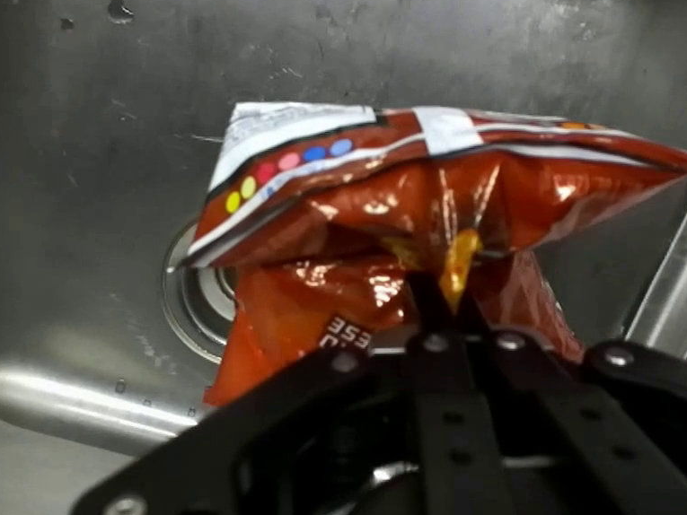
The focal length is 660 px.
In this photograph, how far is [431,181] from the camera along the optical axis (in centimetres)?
14.1

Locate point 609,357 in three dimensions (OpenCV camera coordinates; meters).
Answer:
(0.049, 0.018, 0.124)

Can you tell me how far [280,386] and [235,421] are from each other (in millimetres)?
12

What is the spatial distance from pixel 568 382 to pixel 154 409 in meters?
0.39

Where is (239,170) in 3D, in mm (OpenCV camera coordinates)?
(-25, -21, 154)

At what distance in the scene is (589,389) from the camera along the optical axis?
0.351 feet

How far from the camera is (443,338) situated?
5.17 inches

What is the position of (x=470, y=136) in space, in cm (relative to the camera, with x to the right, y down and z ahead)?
(2.7, -2.6, 14.4)

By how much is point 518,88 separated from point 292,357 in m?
0.27

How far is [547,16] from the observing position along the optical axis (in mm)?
363

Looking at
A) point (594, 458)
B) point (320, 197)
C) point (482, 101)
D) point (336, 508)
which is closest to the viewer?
point (594, 458)

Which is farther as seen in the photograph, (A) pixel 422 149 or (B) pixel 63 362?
(B) pixel 63 362

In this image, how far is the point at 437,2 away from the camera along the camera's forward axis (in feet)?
1.20

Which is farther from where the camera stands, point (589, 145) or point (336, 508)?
point (589, 145)

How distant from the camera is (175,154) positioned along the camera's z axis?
40.6 centimetres

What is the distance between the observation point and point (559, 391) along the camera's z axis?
0.350 ft

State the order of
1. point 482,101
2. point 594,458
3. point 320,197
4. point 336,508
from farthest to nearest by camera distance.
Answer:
point 482,101 > point 320,197 > point 336,508 > point 594,458

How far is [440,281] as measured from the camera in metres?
0.15

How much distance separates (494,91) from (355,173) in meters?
0.26

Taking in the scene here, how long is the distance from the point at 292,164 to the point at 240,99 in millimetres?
262

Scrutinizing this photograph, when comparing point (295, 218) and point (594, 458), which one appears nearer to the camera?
point (594, 458)

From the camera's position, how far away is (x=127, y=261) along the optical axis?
42.8cm

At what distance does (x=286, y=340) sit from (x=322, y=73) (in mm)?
261
